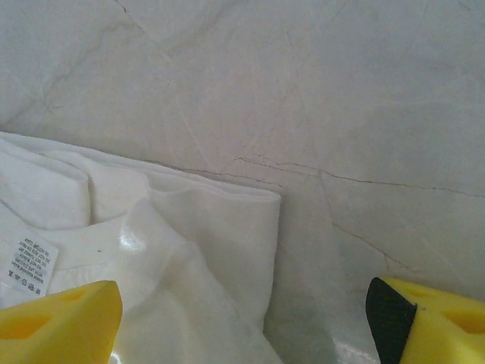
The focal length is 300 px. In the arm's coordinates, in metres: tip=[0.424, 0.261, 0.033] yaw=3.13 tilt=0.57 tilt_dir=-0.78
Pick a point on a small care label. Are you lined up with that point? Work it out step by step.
Small care label: pixel (30, 265)
Going straight down, the gripper lands at: (259, 279)
Gap right in the image ≈ -0.114 m
Gap up in the image ≈ -0.006 m (measured parallel to the ground, though from here the point appears above the landing spot)
Image right, in the arm's axes = (cos(yaw), sin(yaw)) = (cos(3.13), sin(3.13)) = (-1.000, 0.012)
Image up, in the arm's axes = (-sin(yaw), cos(yaw)) = (-0.012, -1.000)
Move = gap right * image right + gap up * image up = -0.114 * (-1.000, 0.012) + (-0.006) * (-0.012, -1.000) = (0.114, 0.005) m
Target = tip + move = (0.424, 0.261) + (0.114, 0.005) = (0.538, 0.266) m
Distance to move = sqrt(0.114^2 + 0.005^2) = 0.114 m
Lined up (within 0.02 m)? 0.114 >= 0.02, so no
